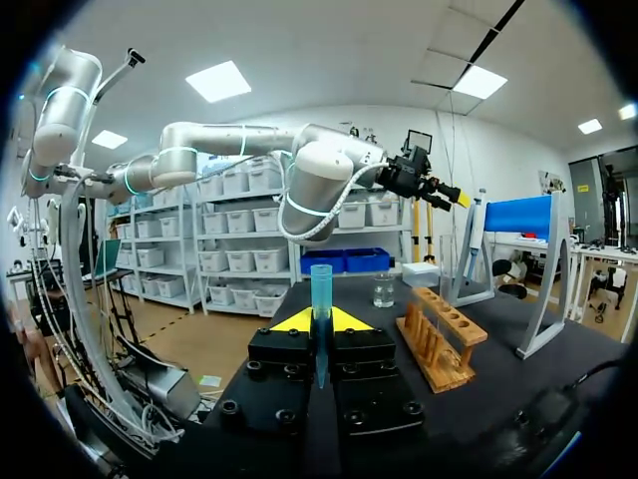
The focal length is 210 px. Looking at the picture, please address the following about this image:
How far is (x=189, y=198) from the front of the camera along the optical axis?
2.24m

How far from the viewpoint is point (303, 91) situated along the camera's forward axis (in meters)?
2.15

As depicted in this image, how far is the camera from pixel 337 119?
250.0 cm

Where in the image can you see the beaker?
[384,291]

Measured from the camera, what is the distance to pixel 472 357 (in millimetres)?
240

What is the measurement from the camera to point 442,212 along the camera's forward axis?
2.44m

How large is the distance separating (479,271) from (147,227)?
466.8 centimetres

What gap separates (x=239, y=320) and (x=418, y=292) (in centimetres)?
213.5

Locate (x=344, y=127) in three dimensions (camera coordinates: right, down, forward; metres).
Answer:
(0.275, -1.377, 2.497)

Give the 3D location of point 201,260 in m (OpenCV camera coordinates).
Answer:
(-1.373, 0.317, 2.085)

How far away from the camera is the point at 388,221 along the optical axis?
1.93m

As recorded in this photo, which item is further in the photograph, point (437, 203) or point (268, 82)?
point (268, 82)

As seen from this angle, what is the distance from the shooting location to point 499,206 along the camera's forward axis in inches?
13.34

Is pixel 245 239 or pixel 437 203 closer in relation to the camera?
pixel 437 203

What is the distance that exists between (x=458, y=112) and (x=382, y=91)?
4.425 ft

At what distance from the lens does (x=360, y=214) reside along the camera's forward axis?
74.95 inches

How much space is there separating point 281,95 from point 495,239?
10.047 ft

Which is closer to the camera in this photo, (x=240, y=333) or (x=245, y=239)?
(x=240, y=333)
